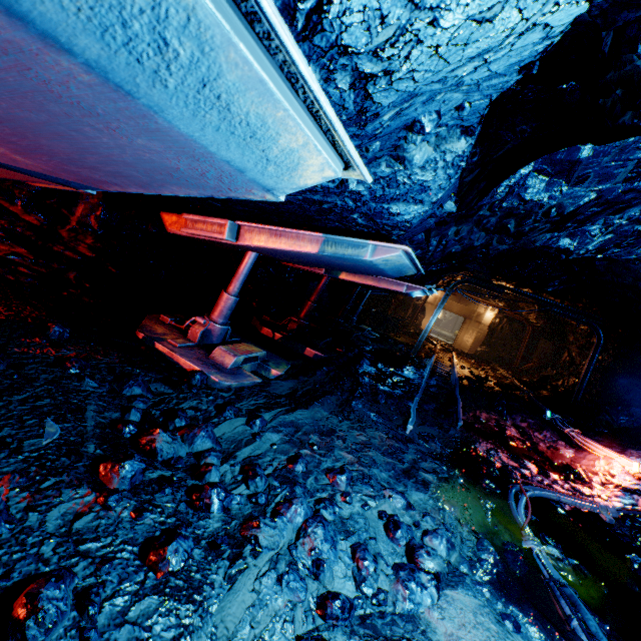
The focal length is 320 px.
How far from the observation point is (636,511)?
4.28m

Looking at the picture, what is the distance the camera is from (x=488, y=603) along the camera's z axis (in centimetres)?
234

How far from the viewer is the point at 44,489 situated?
1.74m

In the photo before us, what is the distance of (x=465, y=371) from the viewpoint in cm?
1372

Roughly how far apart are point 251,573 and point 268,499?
0.62 m

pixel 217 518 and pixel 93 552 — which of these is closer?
pixel 93 552

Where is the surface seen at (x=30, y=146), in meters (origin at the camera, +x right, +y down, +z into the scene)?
(-1.19, -0.71, 1.32)

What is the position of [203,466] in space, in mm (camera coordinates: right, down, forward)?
(-887, 1108, 2438)

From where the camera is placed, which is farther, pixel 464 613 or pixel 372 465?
pixel 372 465

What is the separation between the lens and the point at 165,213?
4047 millimetres

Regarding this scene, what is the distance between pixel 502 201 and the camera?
4133mm

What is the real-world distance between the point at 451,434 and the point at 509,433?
230 cm

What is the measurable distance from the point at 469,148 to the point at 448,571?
312 centimetres

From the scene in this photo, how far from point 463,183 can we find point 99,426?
5270 mm

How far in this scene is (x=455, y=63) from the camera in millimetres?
979

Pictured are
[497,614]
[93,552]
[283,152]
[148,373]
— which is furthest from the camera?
[148,373]

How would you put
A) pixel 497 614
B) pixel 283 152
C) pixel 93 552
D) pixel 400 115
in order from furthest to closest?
1. pixel 497 614
2. pixel 93 552
3. pixel 400 115
4. pixel 283 152

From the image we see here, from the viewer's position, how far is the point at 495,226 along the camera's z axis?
4.40 m

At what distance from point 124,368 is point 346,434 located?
2.61m

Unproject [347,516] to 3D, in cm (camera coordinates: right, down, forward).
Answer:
(22, 163, 267)

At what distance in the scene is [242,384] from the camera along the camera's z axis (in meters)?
3.95

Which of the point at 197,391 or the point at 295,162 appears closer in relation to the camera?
the point at 295,162

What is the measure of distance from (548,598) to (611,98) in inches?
199
